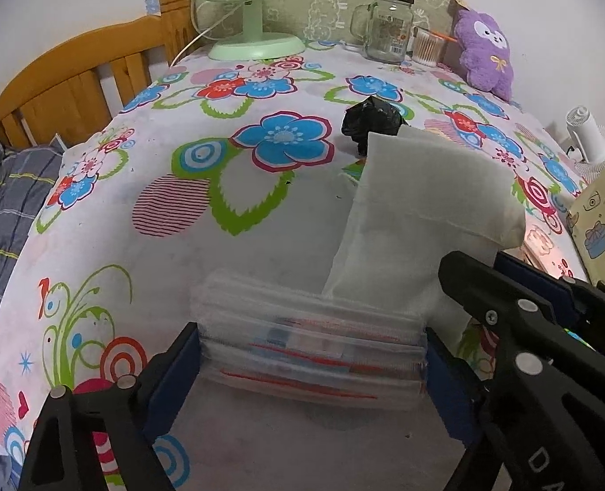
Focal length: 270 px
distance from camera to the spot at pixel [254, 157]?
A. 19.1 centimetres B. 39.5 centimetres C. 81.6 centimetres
A.
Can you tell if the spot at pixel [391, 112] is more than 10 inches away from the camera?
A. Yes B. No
B.
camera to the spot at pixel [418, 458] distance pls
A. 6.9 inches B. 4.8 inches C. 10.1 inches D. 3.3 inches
D.
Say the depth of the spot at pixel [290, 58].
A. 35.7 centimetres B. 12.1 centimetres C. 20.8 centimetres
A.
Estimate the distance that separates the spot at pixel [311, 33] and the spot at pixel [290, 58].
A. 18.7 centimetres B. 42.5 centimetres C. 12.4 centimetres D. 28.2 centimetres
A.
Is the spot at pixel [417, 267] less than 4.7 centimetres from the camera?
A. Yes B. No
B.
